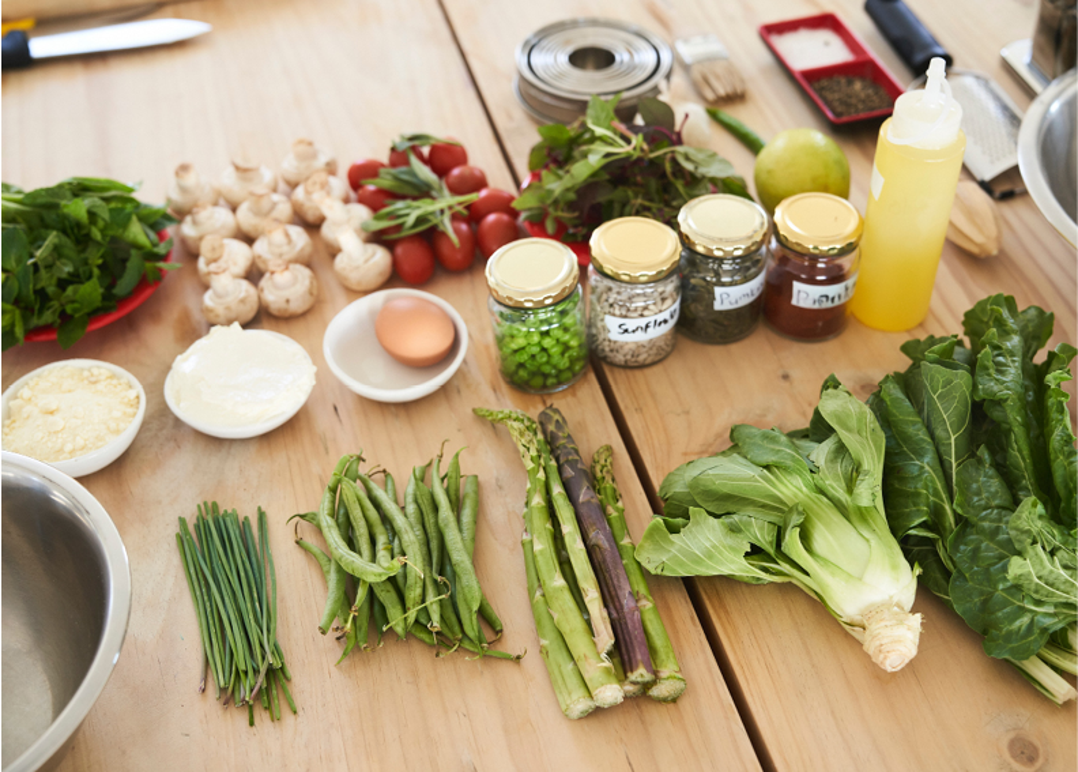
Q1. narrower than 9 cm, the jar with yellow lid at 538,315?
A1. yes

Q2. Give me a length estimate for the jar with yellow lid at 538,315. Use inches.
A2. 4.3 in

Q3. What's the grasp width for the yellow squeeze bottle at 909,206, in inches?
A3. 2.2 in

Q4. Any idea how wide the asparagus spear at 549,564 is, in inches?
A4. 0.5 in

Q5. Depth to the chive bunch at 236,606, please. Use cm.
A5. 75.3 cm

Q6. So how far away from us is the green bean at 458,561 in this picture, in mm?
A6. 751 mm

